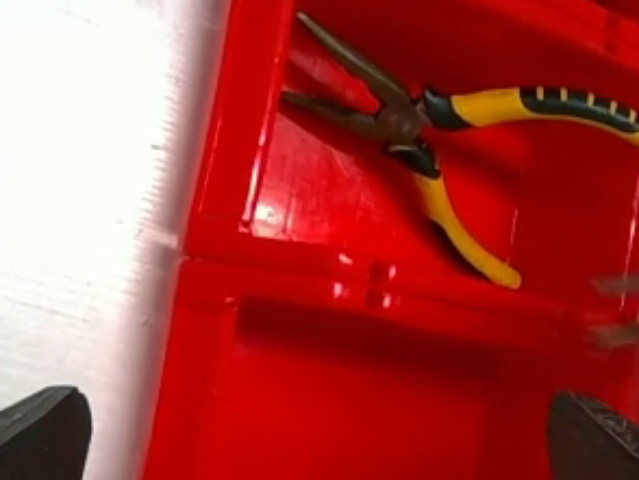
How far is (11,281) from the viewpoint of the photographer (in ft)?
1.044

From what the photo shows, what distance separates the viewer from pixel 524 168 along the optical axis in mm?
415

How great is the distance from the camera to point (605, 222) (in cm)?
36.0

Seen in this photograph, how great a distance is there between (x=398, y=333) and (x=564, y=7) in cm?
14.8

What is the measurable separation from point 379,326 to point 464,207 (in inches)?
3.04

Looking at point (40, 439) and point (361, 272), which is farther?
point (361, 272)

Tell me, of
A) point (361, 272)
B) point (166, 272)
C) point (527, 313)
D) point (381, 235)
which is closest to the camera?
point (361, 272)

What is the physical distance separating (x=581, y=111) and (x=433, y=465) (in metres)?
0.170

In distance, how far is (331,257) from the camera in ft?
0.956

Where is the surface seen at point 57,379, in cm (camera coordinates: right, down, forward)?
(-9.9, 5.3, 32.2)

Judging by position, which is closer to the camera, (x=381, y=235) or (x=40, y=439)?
(x=40, y=439)

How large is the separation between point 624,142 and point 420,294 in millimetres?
124

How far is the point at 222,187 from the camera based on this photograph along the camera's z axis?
0.315 metres

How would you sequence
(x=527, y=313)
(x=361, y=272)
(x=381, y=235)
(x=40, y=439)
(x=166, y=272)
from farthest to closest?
(x=381, y=235), (x=166, y=272), (x=527, y=313), (x=361, y=272), (x=40, y=439)

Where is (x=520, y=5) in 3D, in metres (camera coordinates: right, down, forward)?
(0.076, -0.088, 0.328)

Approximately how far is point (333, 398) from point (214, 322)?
3.41 inches

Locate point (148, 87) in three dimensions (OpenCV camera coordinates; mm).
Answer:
(-67, -59, 346)

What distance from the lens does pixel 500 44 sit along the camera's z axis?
34.5 centimetres

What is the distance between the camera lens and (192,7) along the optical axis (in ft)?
1.167

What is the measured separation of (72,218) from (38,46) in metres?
0.065

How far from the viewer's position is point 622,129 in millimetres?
340

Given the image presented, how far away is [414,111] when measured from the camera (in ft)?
1.150

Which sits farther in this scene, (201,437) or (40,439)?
(201,437)
